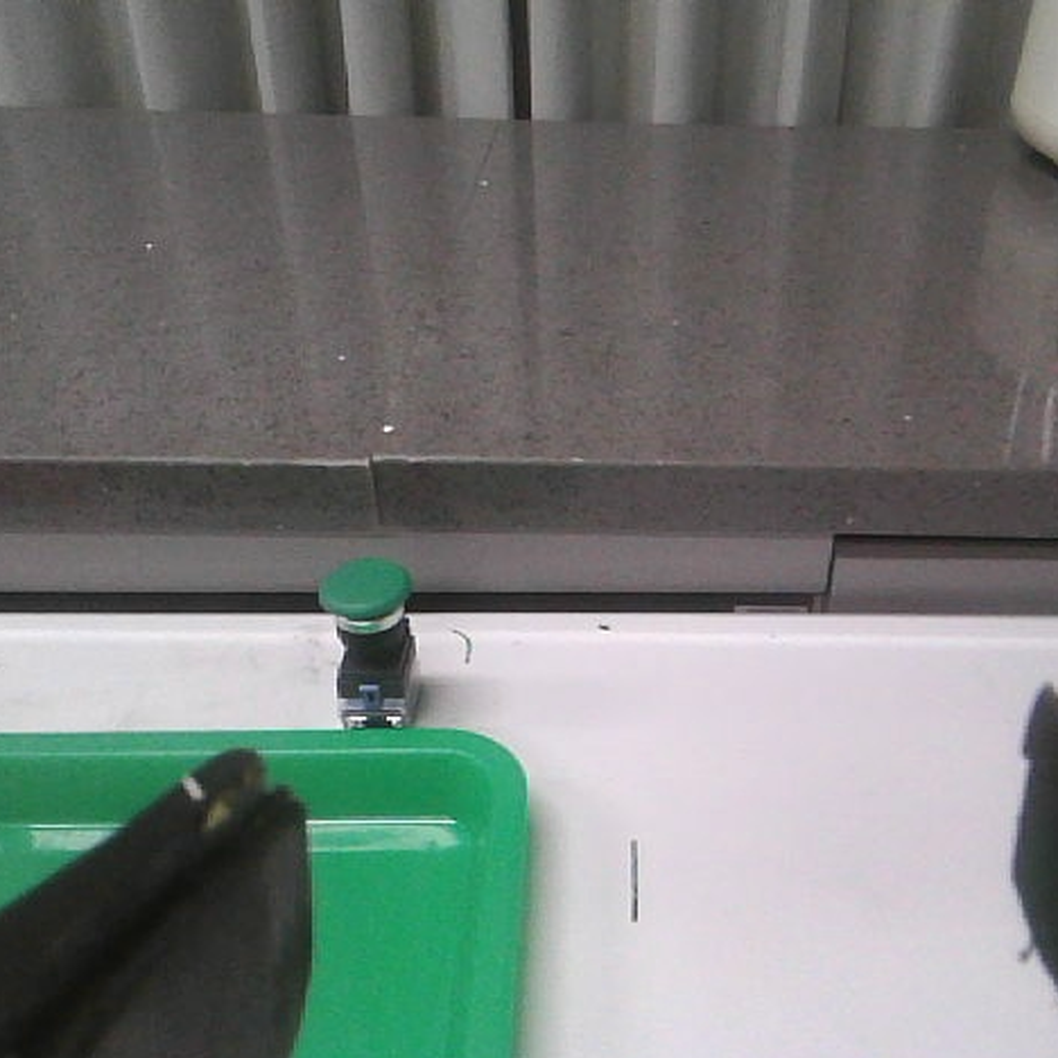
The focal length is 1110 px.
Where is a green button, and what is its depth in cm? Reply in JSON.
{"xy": [369, 588], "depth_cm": 47.0}
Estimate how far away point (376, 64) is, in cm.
104.9
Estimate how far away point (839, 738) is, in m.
0.51
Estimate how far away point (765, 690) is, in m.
0.53
